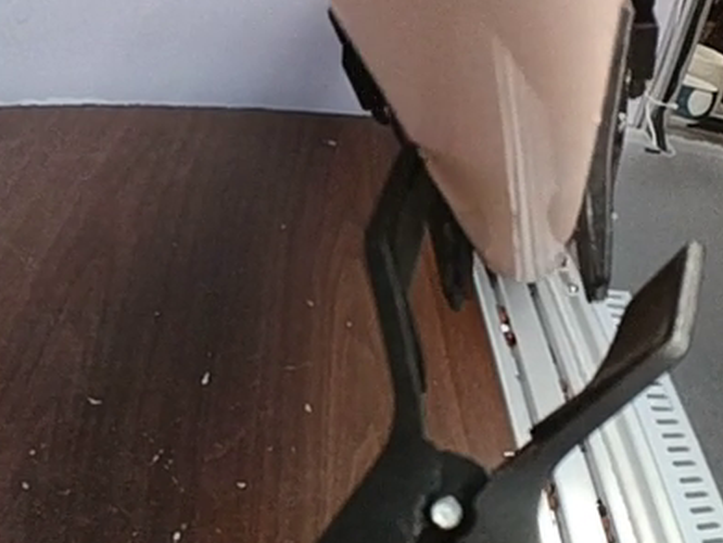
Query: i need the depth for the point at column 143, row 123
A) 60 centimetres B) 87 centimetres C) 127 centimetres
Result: A
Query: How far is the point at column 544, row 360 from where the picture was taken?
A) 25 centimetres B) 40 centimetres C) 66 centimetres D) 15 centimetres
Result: B
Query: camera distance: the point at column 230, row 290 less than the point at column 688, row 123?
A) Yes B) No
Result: A
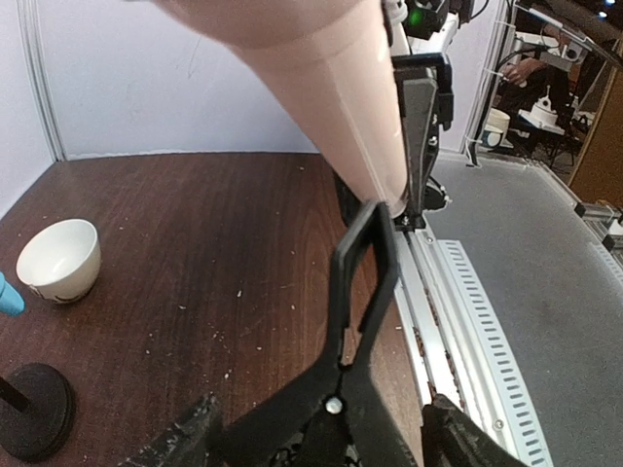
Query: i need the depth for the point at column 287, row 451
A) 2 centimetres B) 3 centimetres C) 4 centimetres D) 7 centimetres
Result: D
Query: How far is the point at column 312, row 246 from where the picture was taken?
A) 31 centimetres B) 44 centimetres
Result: B
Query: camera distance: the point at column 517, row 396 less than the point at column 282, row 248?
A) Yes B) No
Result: A
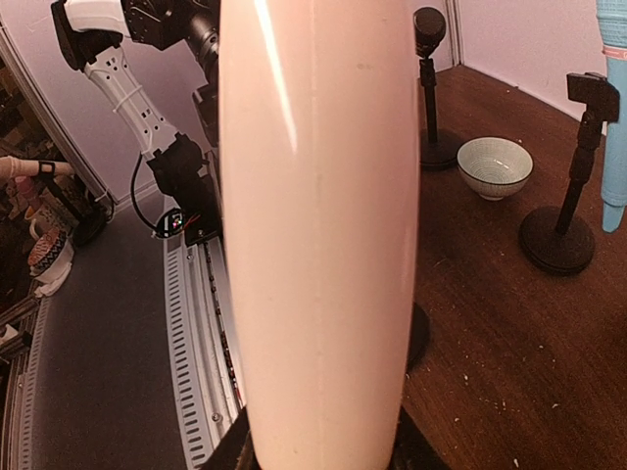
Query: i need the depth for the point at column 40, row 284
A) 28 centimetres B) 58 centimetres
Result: B
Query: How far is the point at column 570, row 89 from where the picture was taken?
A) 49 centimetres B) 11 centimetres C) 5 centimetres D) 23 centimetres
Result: D
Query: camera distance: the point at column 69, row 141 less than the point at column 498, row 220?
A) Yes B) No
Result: B
